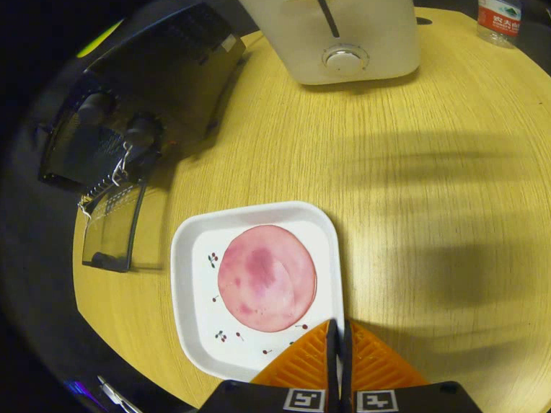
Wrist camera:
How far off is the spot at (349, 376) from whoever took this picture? Maybe 69mm.
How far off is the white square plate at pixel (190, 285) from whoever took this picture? Maybe 195mm.
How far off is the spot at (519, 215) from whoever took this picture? Maybe 83mm.
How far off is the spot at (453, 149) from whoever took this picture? Maybe 123mm.
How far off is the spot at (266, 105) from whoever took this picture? Maybe 238mm.
